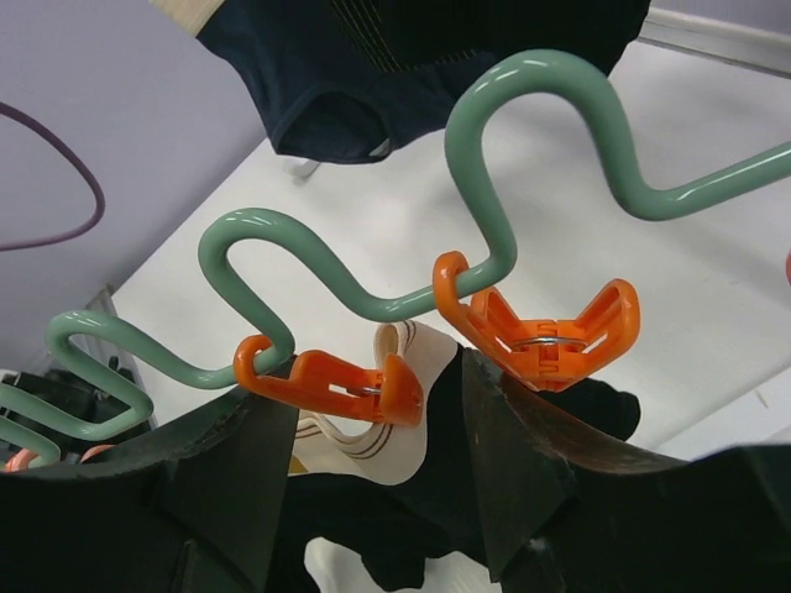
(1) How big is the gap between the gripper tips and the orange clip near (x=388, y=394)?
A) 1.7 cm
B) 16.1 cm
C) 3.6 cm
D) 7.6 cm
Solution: A
